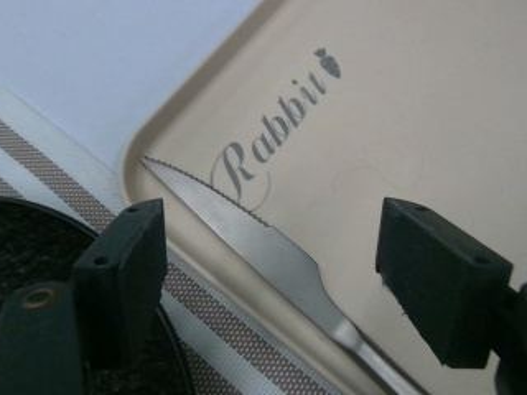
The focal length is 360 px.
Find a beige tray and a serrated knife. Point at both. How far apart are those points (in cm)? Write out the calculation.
Beige tray: pixel (448, 124), depth ~ 17.9 cm
Serrated knife: pixel (279, 259), depth ~ 16.4 cm
Difference across the image ~ 10.9 cm
Depth difference = 17.9 - 16.4 = 1.5 cm
Straight-line distance = sqrt(difference across the image**2 + depth difference**2) = sqrt(10.9**2 + 1.5**2) = 11.0 cm
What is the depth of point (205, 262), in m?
0.164
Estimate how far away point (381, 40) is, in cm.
19.6
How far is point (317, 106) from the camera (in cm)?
18.6
